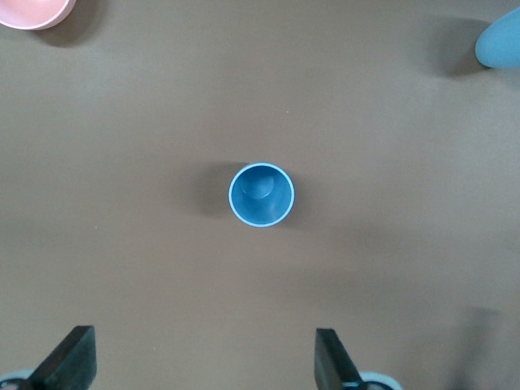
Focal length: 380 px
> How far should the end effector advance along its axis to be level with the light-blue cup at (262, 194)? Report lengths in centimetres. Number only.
39.8
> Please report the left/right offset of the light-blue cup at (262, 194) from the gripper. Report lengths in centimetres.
right 5.7
